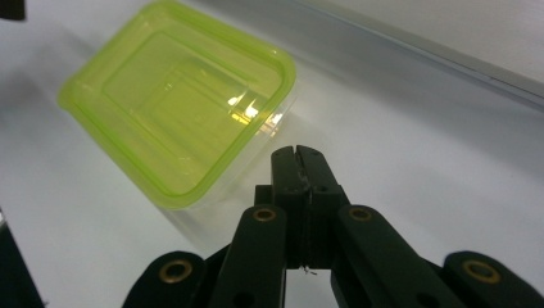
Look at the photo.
Q1. Guess how far the point at (69, 139) is from the lens. A rough figure will do.
A1. 245 millimetres

Q2. How far from the camera would you say the point at (37, 152) is? A rough figure will do.
A2. 248 millimetres

Q3. the depth at the point at (105, 75)? A rough figure will do.
A3. 216 millimetres

Q4. i need the depth for the point at (380, 54)
A rough figure will do.
A4. 202 millimetres

Q5. Figure out whether the point at (513, 238) or the point at (137, 221) is nearer the camera.
A5. The point at (513, 238)

Q6. Quick one: depth of the point at (234, 176)? A rough figure will do.
A6. 193 millimetres

Q7. How far does the point at (380, 54) sit from the point at (69, 139)? A rough figure will do.
A7. 268 millimetres

